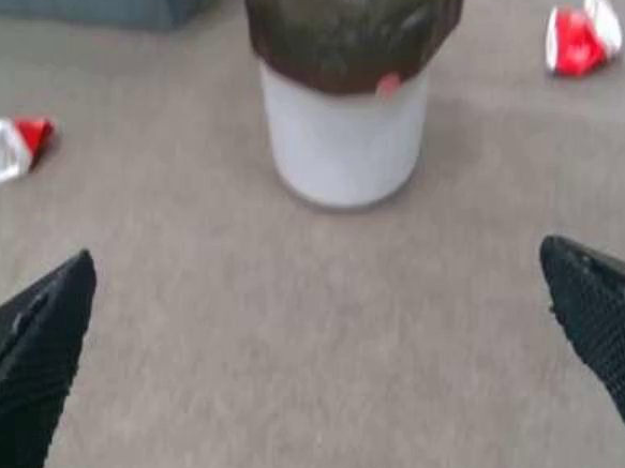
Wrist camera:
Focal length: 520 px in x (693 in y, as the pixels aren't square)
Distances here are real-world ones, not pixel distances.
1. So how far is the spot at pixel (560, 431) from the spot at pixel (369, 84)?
31.9 centimetres
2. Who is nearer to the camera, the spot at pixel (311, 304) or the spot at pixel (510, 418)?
The spot at pixel (510, 418)
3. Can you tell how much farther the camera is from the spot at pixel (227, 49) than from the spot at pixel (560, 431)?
50.6 centimetres
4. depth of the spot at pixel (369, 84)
57.4 centimetres
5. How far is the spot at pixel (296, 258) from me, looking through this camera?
65.9 centimetres
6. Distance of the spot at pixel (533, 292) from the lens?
60.7 centimetres
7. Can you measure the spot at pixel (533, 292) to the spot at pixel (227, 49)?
66.1 centimetres
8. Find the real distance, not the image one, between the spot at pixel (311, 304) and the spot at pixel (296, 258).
6.3 centimetres
